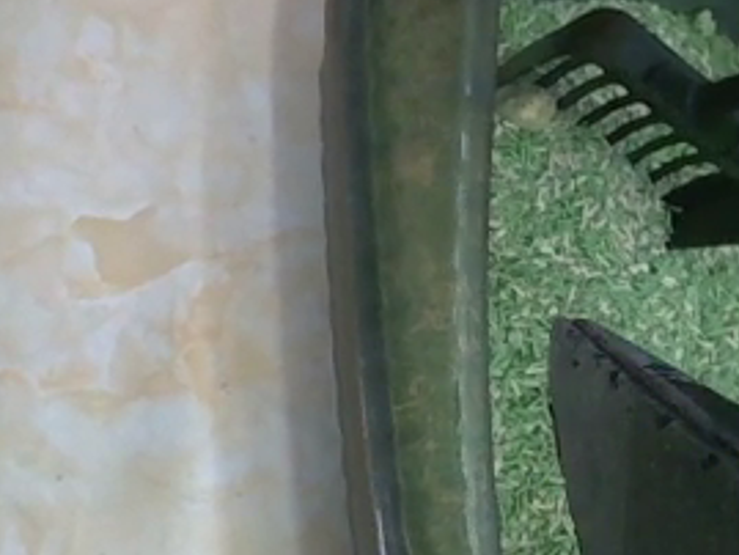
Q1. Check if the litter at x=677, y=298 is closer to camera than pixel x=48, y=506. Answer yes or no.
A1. no

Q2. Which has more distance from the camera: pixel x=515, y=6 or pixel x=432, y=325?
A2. pixel x=515, y=6

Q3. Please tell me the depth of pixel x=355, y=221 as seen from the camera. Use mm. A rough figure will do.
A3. roughly 342 mm

